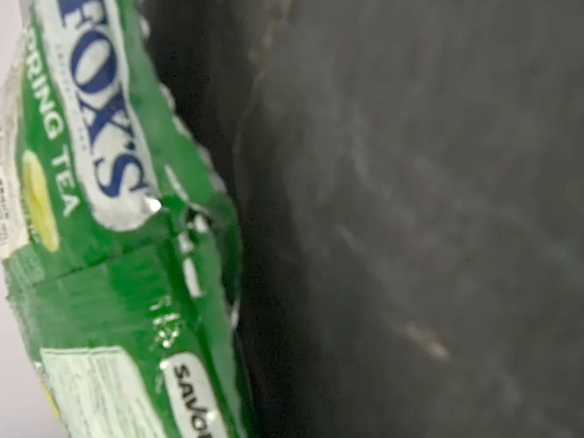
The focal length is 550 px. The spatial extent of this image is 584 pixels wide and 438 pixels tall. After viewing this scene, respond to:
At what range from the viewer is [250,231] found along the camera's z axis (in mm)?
87

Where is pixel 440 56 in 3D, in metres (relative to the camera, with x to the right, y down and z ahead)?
(0.012, -0.013, 0.047)

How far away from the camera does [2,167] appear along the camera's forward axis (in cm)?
10.6

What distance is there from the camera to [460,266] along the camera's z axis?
49 millimetres

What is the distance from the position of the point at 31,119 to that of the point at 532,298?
82 mm

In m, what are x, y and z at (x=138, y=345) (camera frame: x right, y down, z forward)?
(-0.024, 0.019, 0.085)

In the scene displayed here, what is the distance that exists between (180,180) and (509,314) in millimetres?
48

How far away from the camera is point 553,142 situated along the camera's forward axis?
3.9 centimetres

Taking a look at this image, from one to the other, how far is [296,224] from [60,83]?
43 mm

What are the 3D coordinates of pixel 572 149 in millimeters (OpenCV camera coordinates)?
(19, -4, 38)

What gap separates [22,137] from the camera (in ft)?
0.308

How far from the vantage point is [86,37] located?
0.080 m

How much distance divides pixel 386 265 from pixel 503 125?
2.1 cm

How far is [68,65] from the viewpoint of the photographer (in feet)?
0.272

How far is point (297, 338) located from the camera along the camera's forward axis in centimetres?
8.1

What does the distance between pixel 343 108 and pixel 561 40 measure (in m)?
0.025

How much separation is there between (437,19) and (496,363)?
28mm

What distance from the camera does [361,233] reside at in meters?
0.061
